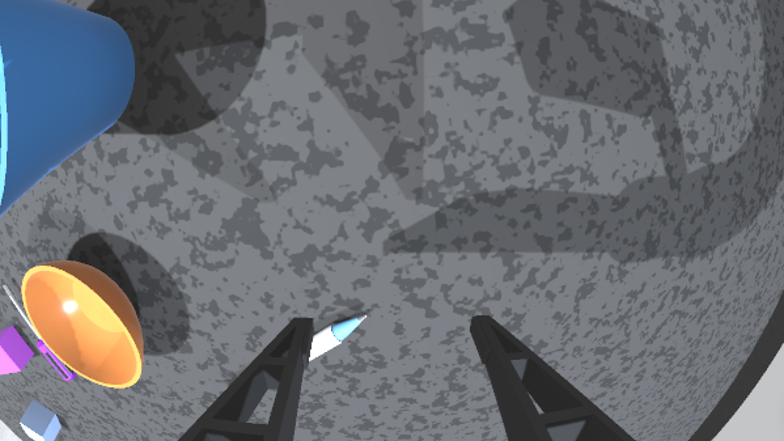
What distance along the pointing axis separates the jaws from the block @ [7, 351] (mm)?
31 mm

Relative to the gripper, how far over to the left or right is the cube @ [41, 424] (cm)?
37.1 cm left

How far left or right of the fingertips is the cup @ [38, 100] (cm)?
9.7 cm left

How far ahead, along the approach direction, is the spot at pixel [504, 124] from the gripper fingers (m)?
0.047 m

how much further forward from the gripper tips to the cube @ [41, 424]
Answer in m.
0.039 m

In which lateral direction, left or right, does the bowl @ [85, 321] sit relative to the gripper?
left

